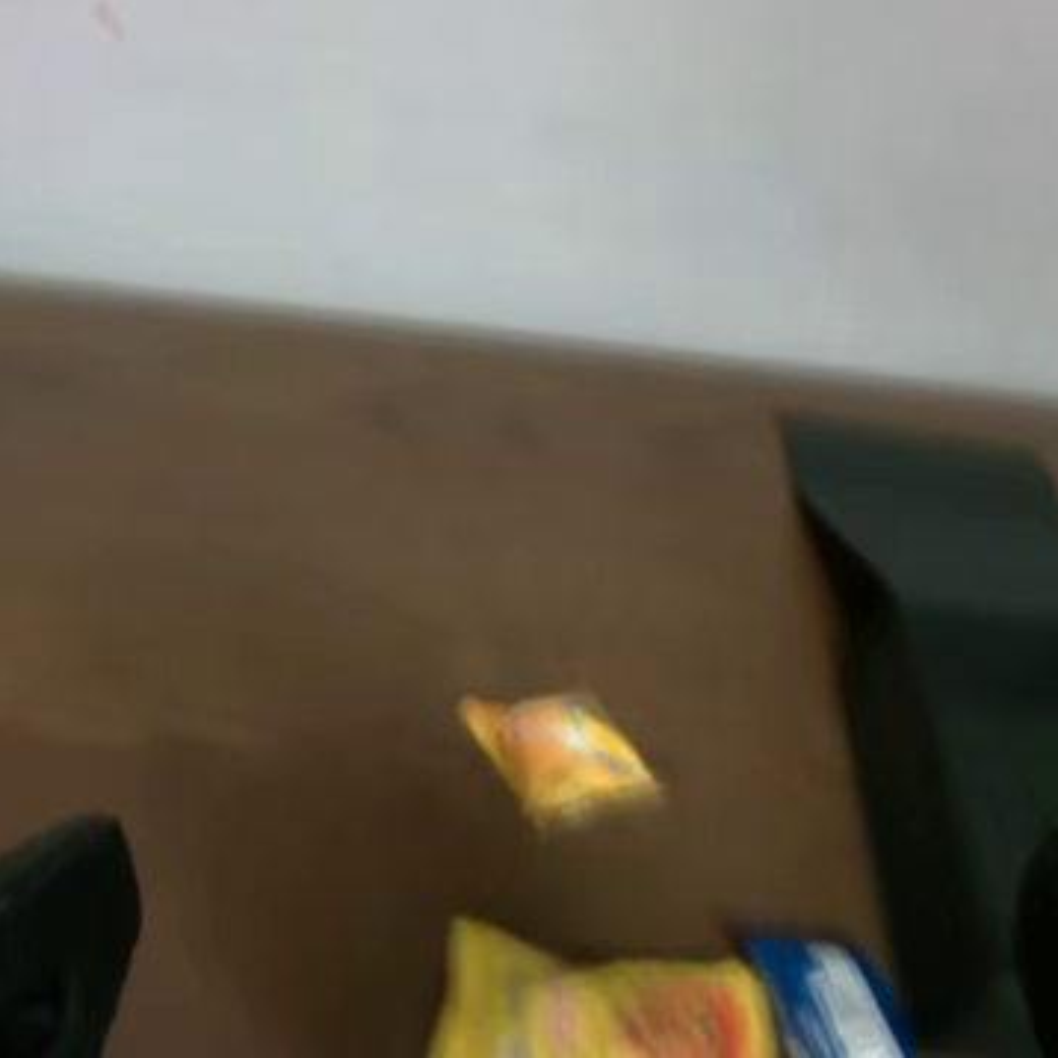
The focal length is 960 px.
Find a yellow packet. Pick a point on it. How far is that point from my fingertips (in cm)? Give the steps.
Where the fingertips would meet: at (559, 868), depth: about 9.5 cm
Yellow packet: at (551, 743), depth: about 41.2 cm
Ahead = object depth - fingertip depth = 41.2 - 9.5 = 31.7 cm
Right of the fingertips: about -0.7 cm
Down from the fingertips: about 5.8 cm
Straight-line distance = sqrt(ahead^2 + right^2 + down^2) = sqrt(31.7^2 + (-0.7)^2 + 5.8^2) = 32.2 cm
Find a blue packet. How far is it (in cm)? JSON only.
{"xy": [834, 1003], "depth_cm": 37.8}
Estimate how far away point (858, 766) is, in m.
0.468
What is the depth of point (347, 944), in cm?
37.7
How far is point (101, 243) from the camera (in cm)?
63.7
